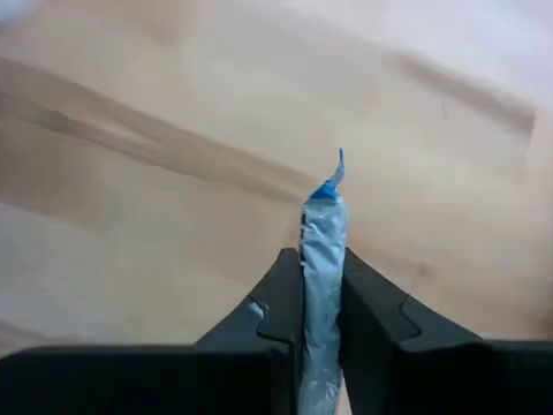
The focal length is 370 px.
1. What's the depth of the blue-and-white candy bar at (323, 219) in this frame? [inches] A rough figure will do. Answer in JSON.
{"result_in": 4}
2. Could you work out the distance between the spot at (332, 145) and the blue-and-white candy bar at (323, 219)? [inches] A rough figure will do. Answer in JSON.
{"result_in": 4}
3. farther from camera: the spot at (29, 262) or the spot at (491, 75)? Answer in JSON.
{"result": "spot at (491, 75)"}
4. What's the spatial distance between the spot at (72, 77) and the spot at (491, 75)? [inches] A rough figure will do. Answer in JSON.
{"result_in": 8}
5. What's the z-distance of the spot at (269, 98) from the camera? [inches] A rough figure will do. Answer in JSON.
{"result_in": 7}
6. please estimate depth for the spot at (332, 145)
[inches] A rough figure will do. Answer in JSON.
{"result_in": 7}
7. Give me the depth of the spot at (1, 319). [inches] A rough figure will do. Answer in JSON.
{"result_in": 6}
